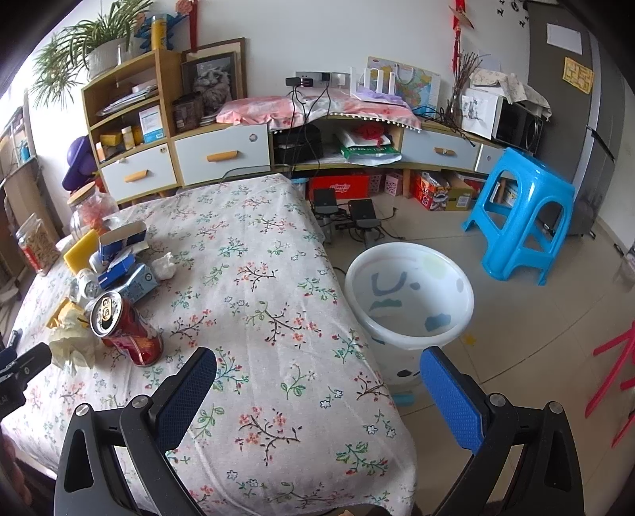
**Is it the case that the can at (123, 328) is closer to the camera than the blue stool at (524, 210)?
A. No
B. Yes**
B. Yes

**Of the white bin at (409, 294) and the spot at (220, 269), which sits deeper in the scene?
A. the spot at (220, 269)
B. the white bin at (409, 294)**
B. the white bin at (409, 294)

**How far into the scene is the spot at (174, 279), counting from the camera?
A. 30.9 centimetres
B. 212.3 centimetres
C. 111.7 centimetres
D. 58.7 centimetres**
A. 30.9 centimetres

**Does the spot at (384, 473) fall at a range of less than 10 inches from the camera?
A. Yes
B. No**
A. Yes

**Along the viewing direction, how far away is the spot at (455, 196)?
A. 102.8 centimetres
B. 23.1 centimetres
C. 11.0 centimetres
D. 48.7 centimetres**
A. 102.8 centimetres

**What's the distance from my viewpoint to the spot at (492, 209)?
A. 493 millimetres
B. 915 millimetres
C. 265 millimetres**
B. 915 millimetres

